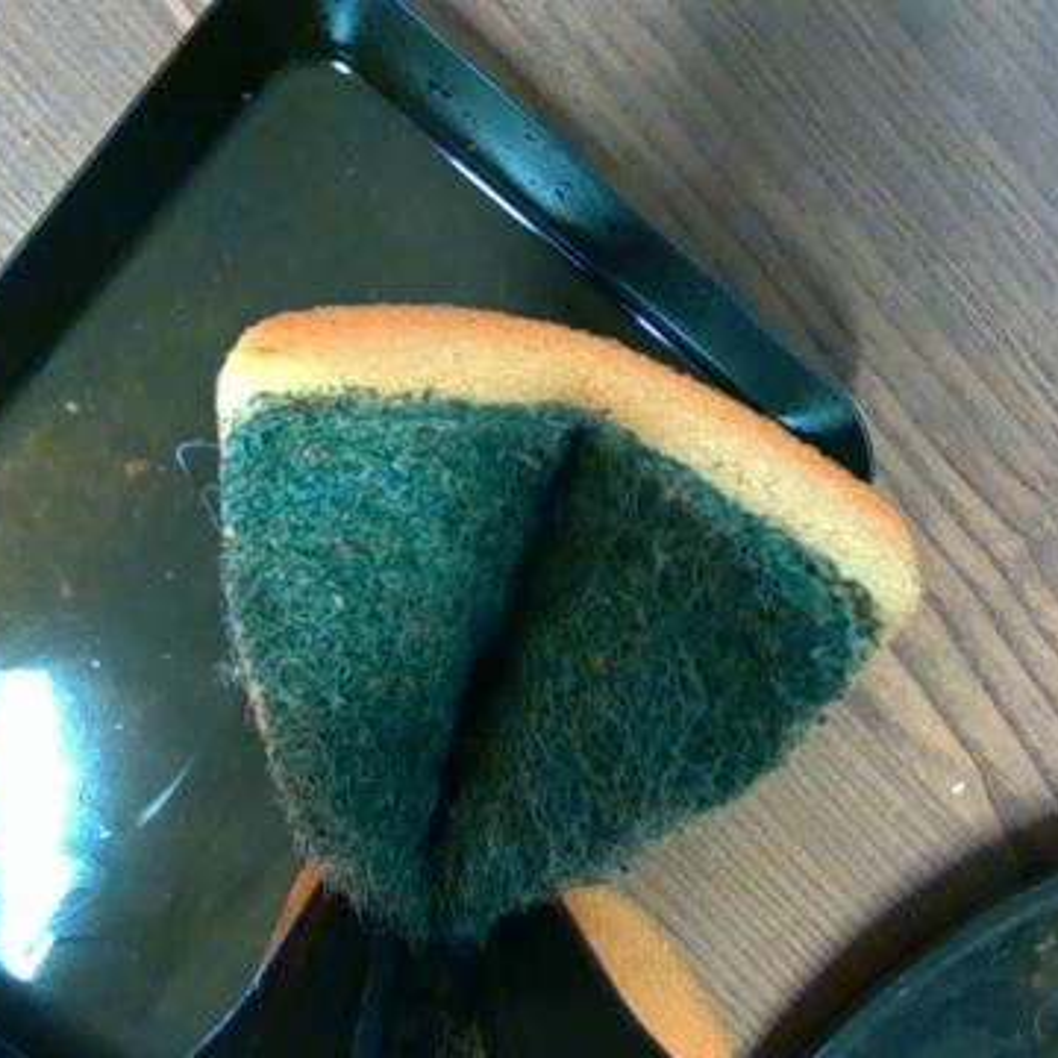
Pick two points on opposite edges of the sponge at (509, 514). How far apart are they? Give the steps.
Physical span ≈ 4.4 cm
Endpoints: (400, 310), (675, 823)
Apparent span = √((675 − 400)² + (823 − 310)²) = 582 px
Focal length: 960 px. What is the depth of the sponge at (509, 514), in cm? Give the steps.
Distance = focal length × physical span / apparent span = 960 × 4.4 / 582 = 7.3 cm
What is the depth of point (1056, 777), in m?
0.28
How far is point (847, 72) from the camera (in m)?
0.26
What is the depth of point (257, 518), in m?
0.07
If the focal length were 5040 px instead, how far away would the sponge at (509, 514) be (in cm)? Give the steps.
Distance = focal length × physical span / apparent span = 5040 × 4.4 / 582 = 38.1 cm
